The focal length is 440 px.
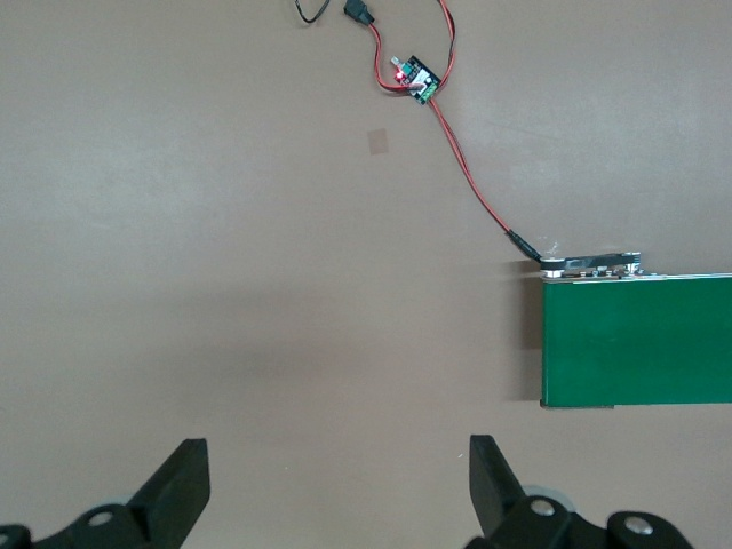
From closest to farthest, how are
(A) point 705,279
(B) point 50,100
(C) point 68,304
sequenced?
(A) point 705,279
(B) point 50,100
(C) point 68,304

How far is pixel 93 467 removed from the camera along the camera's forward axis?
25.98 inches

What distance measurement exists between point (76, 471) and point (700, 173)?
95.2 centimetres

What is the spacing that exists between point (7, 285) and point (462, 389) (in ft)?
2.154

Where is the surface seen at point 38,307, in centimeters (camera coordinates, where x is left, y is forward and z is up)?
(47.3, 62.7, -3.9)

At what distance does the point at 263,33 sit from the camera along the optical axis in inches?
21.55

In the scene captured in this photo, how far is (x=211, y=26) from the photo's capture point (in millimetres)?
551

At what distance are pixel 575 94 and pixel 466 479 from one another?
1.719 ft

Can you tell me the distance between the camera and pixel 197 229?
0.593 metres

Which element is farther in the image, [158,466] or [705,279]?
[158,466]

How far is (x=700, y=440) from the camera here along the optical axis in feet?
1.913

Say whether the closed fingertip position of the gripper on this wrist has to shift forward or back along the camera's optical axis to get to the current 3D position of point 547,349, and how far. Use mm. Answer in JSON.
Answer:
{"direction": "forward", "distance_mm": 352}

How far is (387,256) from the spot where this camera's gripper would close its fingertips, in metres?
0.426

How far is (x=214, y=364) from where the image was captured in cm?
62.0

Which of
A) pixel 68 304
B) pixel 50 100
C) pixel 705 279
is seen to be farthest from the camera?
pixel 68 304

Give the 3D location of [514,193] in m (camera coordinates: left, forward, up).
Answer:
(-0.181, 0.554, 0.107)

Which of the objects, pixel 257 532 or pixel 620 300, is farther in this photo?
pixel 257 532

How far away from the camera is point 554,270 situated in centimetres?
50.4

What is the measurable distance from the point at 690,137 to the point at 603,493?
1.561 ft

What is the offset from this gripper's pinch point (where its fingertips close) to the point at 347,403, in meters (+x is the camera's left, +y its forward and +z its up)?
(0.021, 0.450, -0.109)

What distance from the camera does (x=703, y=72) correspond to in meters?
0.516

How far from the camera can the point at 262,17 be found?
54.5 cm

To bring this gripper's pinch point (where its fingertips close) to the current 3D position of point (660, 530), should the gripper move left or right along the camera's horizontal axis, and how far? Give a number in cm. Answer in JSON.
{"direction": "right", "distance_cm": 7.2}

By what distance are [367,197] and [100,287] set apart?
395 mm

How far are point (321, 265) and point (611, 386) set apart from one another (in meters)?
0.379

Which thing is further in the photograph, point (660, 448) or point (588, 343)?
point (660, 448)

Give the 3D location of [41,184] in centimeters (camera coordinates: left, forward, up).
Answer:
(44.7, 59.9, 12.9)
